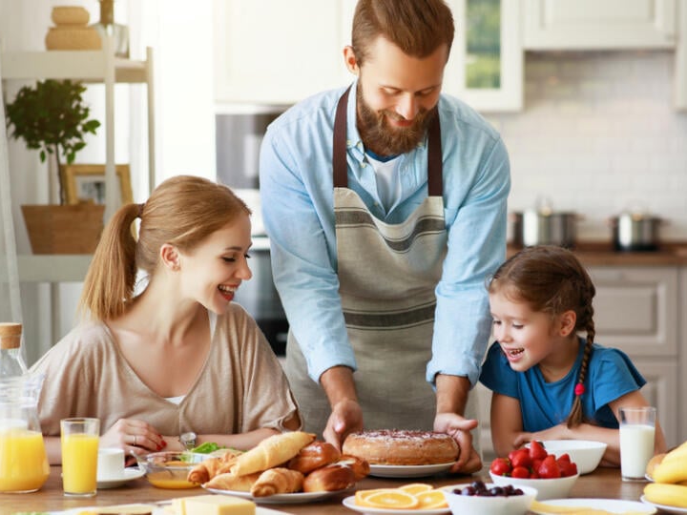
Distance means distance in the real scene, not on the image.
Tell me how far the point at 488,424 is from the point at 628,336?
709 mm

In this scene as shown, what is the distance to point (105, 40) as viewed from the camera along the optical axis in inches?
116

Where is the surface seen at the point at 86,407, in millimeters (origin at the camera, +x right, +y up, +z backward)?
(-466, -273, -2111)

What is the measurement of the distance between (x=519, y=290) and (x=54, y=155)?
1.43m

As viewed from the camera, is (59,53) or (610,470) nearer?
(610,470)

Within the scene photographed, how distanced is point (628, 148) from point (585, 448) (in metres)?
3.87

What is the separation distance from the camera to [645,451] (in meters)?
1.82

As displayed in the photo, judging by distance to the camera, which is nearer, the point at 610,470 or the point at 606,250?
the point at 610,470

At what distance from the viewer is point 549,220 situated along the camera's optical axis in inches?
208

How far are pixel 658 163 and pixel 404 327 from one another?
3.36 meters

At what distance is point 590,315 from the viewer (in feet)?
7.75

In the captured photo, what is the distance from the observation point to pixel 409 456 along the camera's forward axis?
1796mm

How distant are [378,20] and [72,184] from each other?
3.93 feet

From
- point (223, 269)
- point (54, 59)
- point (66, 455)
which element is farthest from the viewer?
point (54, 59)

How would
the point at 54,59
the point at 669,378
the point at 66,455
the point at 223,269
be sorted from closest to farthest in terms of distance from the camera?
the point at 66,455
the point at 223,269
the point at 54,59
the point at 669,378

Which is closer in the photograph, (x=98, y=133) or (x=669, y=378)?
(x=98, y=133)

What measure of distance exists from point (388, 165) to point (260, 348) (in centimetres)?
47

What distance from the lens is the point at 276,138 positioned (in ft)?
7.81

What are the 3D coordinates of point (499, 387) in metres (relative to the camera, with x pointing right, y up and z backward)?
(0.31, -0.26, -2.30)

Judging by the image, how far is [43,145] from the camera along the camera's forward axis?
9.83 ft

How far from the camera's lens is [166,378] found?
2.16m

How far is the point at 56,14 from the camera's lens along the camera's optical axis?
2.98 metres

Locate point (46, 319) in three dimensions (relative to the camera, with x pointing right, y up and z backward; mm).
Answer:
(-808, -170, -3168)
